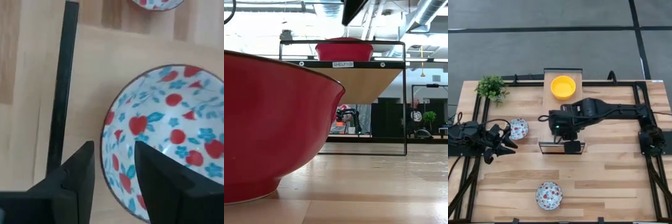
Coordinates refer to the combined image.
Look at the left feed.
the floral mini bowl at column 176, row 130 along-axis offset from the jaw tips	8 cm
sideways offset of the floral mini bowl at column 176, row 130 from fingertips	7 cm right
